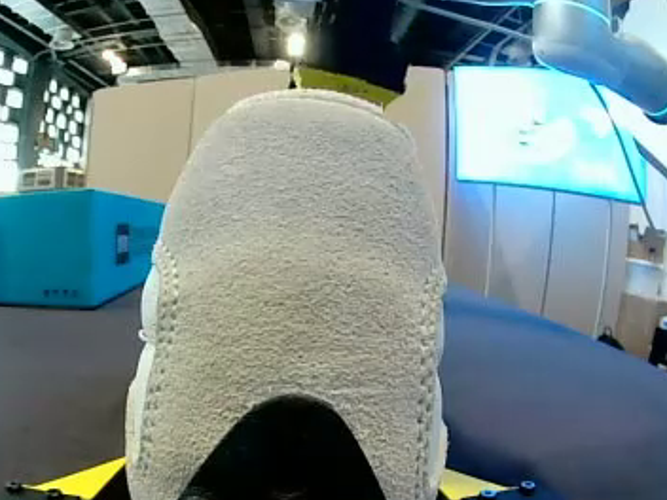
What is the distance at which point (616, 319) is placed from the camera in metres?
2.377

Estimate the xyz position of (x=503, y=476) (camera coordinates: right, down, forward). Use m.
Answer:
(0.083, 0.100, 0.153)

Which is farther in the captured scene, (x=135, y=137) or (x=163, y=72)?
(x=163, y=72)

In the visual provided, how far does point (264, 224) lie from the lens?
0.284 ft

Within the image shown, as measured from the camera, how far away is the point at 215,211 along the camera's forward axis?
88 millimetres

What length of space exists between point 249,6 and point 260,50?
1.010 metres

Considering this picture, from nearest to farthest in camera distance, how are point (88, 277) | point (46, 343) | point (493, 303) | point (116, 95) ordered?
point (46, 343) < point (88, 277) < point (493, 303) < point (116, 95)

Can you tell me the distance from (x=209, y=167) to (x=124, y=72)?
287.50 inches

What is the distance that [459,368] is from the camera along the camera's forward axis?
12.23 inches

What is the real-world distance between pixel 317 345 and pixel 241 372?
0.64 inches

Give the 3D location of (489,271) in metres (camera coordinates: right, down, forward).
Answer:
(0.970, 0.106, 2.352)

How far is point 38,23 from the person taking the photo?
3.858 metres

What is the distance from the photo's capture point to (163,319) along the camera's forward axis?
0.267ft

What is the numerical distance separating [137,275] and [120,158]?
2321 millimetres

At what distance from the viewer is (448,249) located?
7.640 ft

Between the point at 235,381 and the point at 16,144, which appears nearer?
the point at 235,381

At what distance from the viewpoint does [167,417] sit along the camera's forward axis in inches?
2.91

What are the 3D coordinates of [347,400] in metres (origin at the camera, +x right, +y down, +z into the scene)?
(0.003, 0.030, 0.077)

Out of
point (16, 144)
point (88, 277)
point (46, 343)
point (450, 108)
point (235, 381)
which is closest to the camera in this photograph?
point (235, 381)

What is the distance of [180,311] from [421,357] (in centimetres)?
5.4

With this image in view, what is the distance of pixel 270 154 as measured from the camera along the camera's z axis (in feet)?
0.302

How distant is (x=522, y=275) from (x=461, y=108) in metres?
1.100

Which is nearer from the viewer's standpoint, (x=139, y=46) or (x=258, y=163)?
(x=258, y=163)
